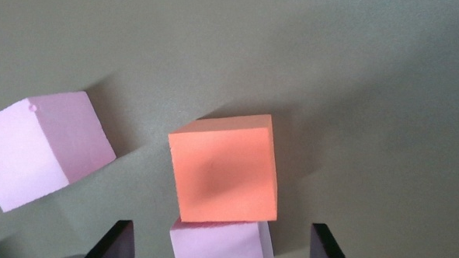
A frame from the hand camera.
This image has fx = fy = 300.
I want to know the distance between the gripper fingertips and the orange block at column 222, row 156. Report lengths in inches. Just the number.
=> 1.9
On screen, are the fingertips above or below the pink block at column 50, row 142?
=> below
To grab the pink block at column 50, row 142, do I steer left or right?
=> left
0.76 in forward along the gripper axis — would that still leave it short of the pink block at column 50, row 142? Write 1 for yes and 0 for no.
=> 1
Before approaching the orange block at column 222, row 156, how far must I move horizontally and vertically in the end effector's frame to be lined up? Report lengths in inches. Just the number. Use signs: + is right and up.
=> [-0.1, 1.6]
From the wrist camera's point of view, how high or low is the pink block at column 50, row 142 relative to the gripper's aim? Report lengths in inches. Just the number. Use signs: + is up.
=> 1.8
